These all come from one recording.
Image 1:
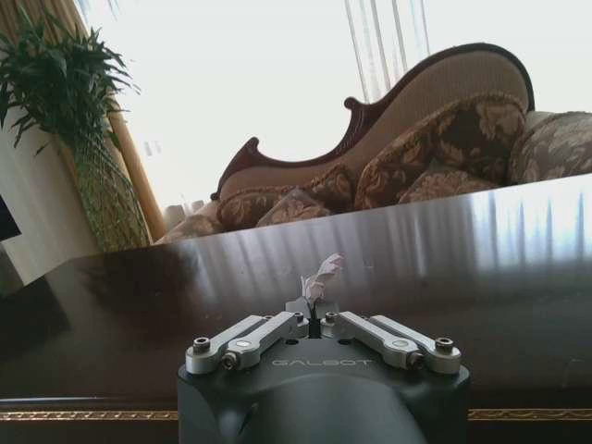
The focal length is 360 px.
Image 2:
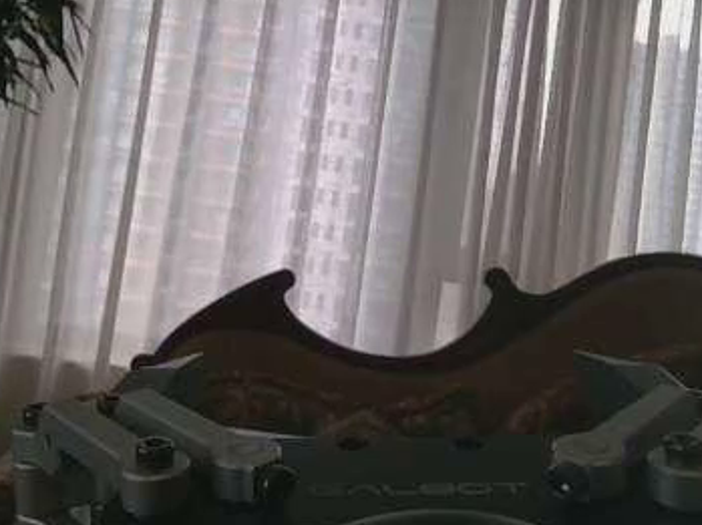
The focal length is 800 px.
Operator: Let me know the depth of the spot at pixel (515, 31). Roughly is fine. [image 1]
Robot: 2.1 m.
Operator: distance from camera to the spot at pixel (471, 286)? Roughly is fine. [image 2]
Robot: 2.6 m.
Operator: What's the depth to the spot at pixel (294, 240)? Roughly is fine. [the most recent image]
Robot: 2.6 m.
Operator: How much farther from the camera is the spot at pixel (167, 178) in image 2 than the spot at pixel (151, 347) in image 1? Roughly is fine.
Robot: 2.1 m.
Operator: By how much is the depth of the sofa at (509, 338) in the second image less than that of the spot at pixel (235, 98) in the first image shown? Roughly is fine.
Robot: 0.4 m.
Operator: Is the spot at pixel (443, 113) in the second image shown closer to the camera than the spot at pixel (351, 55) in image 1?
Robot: No.
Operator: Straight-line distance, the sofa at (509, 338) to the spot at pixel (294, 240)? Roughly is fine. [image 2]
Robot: 0.8 m.
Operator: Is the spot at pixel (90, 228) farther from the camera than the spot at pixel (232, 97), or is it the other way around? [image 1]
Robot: The spot at pixel (90, 228).
